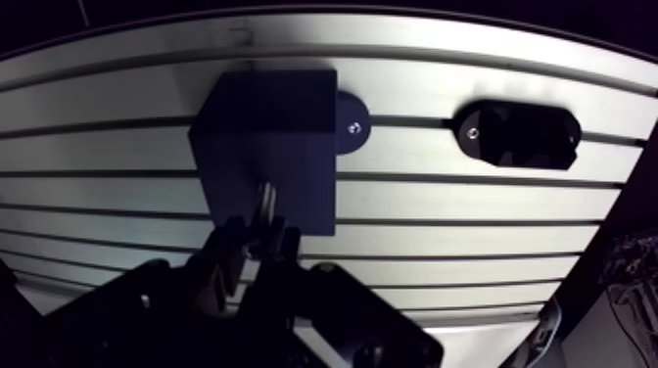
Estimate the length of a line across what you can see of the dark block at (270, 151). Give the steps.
Actual size ≈ 7.3 cm
Endpoints: (193, 151), (335, 152)
Size in the image = √((335 - 193)² + (152 - 151)²) = 142 px
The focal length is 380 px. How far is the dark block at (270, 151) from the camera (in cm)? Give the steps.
Distance from the camera = focal length · actual size / size in the image = 380 · 7.3 / 142 = 19.5 cm
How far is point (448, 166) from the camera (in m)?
0.272
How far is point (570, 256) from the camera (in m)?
0.346
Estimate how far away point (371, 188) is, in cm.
29.1
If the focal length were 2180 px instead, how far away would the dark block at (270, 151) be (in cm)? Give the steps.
Distance from the camera = focal length · actual size / size in the image = 2180 · 7.3 / 142 = 112.1 cm
